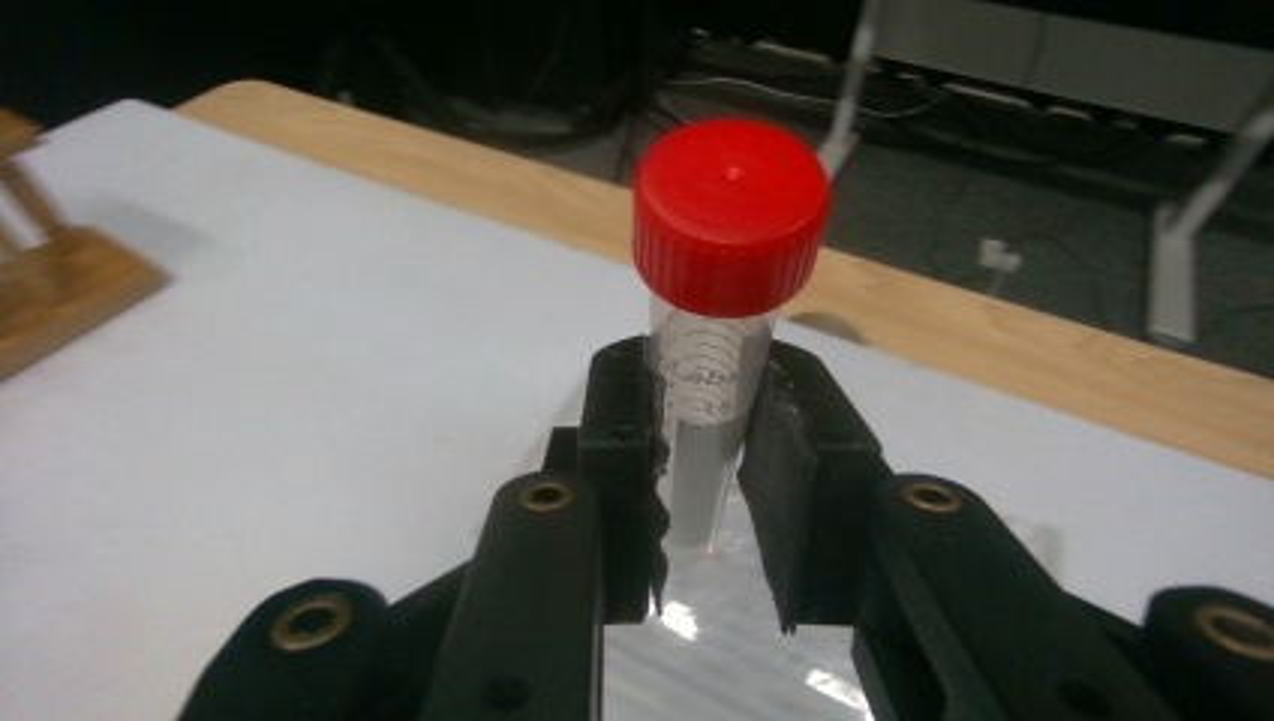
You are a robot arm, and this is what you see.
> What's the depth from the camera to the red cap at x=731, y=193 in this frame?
55 mm
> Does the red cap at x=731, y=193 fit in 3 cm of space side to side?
yes
